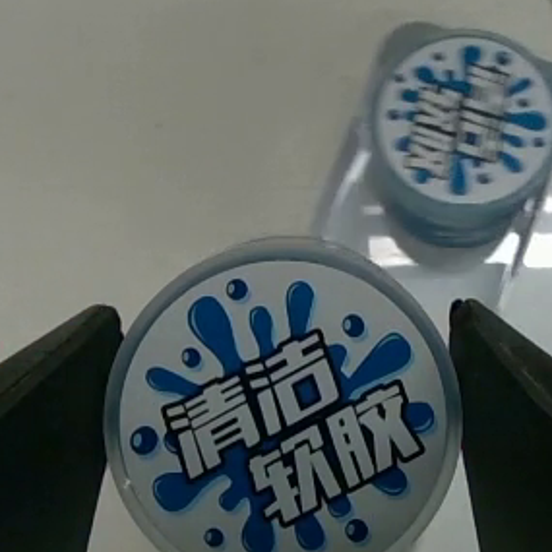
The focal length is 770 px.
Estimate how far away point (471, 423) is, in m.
0.13
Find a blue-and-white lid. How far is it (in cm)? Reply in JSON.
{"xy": [281, 415], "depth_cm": 13.0}
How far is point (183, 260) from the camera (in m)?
0.33
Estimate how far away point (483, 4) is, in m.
0.33
